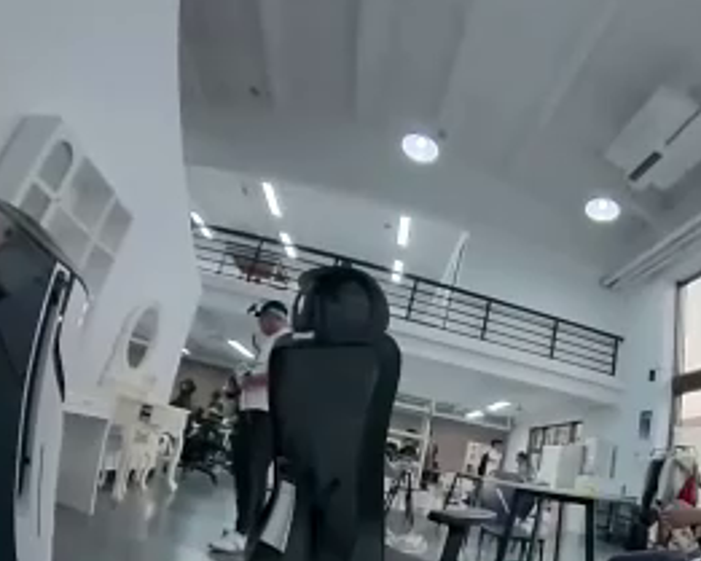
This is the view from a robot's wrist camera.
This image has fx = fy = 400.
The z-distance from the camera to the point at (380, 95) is 5.91 m.
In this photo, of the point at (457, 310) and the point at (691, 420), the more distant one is the point at (457, 310).
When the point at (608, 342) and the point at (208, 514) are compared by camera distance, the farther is the point at (608, 342).
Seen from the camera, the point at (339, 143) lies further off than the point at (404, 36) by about 1.39 m.
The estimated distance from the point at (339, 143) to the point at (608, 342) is 5.34 m.
